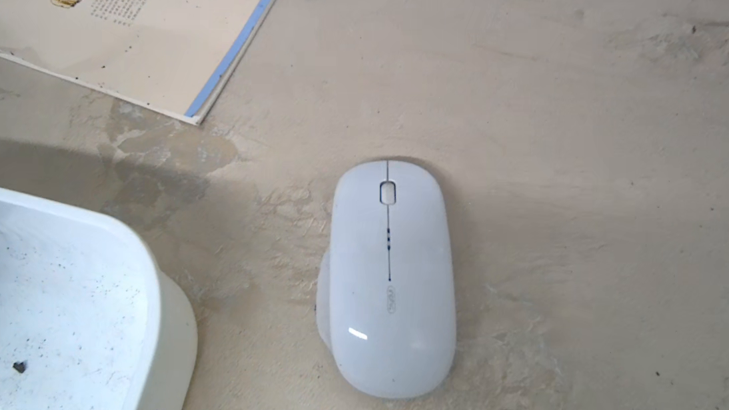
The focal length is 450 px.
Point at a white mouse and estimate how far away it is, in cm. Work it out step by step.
Location: (387, 296)
Edges: (385, 161), (385, 397)
Size in the image = 397 − 161 = 236 px
Physical size ≈ 11.1 cm
Distance = focal length × physical size / size in the image = 450 × 11.1 / 236 = 21.2 cm
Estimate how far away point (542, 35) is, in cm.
28.4
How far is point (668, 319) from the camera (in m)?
0.21
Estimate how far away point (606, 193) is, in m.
0.24
